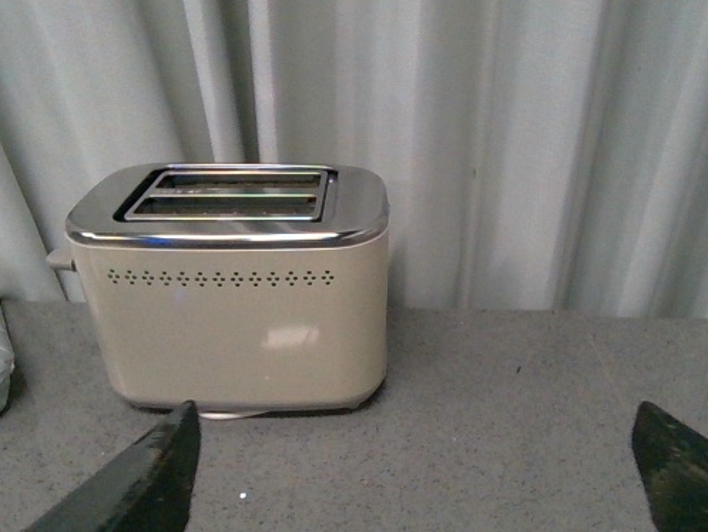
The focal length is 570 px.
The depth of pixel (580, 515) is 40.2 cm.
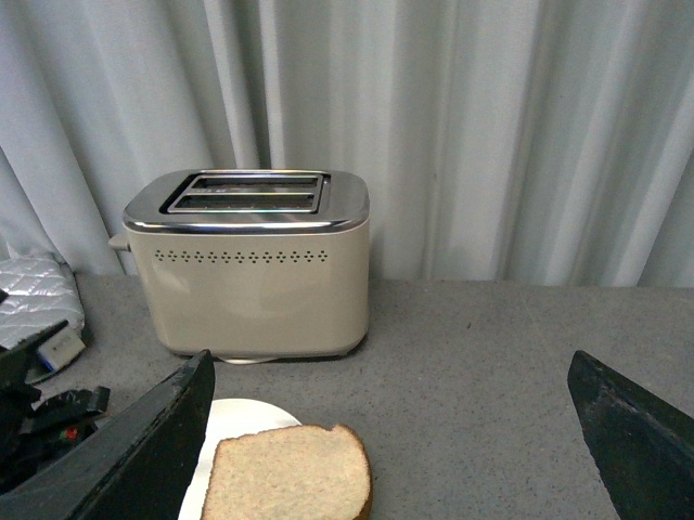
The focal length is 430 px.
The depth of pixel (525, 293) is 62.2 cm.
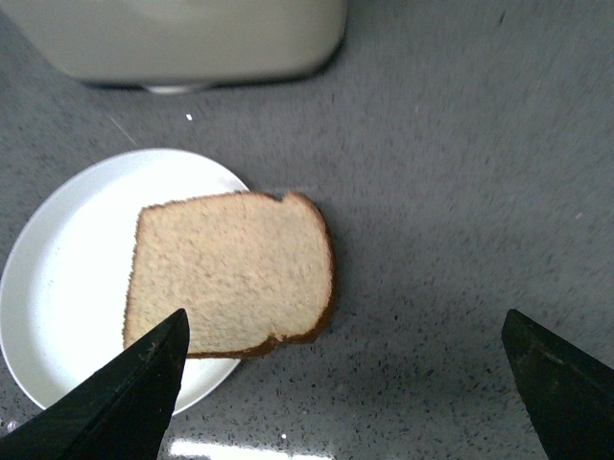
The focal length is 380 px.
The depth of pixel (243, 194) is 24.4 cm.
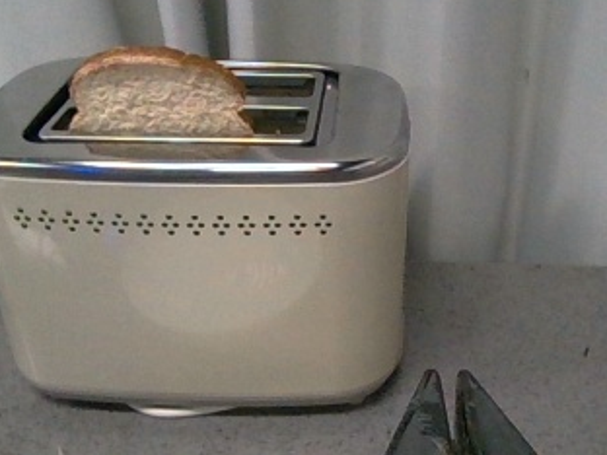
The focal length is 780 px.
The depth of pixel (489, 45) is 57.3 cm.
